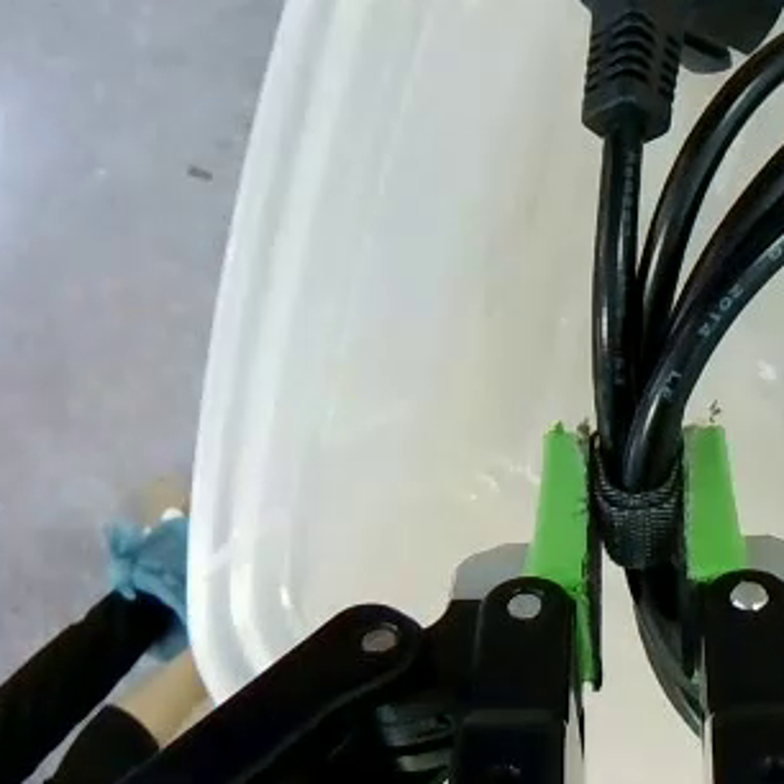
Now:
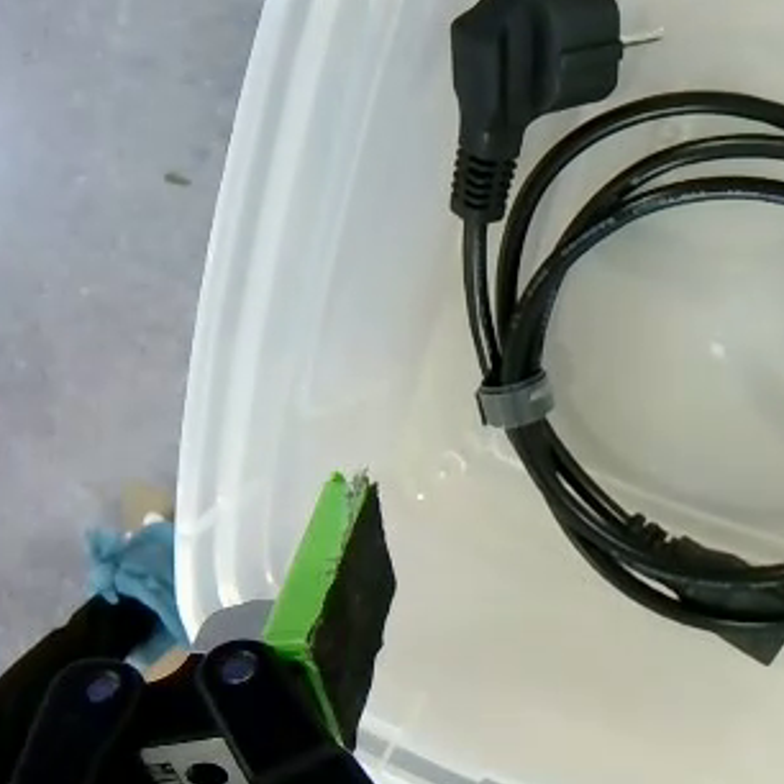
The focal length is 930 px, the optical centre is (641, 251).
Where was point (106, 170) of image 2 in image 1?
[126, 162]
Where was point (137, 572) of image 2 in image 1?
[154, 568]
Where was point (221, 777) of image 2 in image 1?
on the gripper
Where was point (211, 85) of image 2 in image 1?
[233, 78]
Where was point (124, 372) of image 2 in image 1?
[143, 366]
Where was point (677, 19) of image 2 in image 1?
hidden
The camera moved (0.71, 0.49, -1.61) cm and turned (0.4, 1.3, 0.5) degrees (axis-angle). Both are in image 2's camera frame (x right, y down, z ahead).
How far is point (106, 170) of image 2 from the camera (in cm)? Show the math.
In image 1: (126, 162)
Lens distortion: too large to triangulate
Estimated depth ≈ 130.4 cm
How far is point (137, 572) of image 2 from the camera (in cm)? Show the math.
In image 1: (154, 568)
Lens distortion: too large to triangulate
Estimated depth ≈ 127.2 cm
